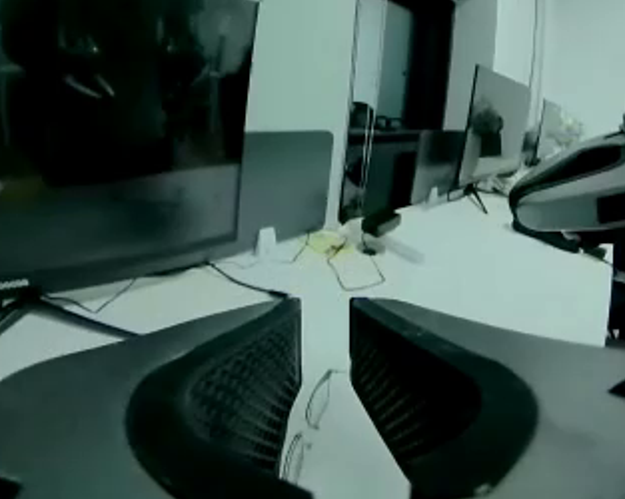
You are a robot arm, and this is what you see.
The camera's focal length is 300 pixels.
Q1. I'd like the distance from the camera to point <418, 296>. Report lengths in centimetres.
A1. I'd say 54.8cm.

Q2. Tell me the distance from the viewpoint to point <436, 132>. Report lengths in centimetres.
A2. It's about 85.7cm away.

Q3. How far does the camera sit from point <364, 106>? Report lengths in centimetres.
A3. About 111.0cm.

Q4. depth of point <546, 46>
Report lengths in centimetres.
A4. 166.2cm from the camera.

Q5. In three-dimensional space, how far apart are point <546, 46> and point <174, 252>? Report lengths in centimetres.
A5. Around 289.0cm.

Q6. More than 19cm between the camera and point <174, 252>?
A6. yes

